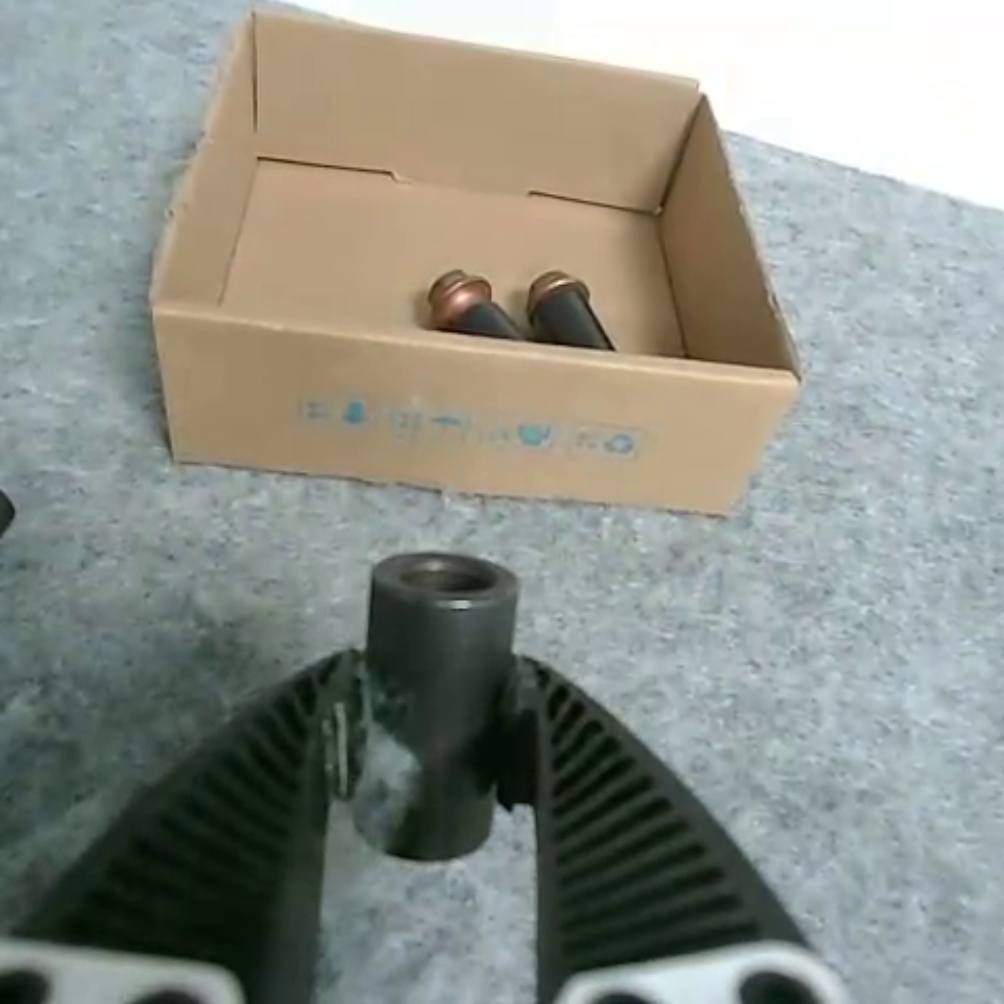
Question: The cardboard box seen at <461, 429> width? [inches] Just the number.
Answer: 6.1

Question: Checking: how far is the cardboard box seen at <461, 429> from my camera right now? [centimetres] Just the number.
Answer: 23.1

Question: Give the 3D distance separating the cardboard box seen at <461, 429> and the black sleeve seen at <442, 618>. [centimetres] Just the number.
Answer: 11.9

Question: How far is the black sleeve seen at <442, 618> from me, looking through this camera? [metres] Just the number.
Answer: 0.117

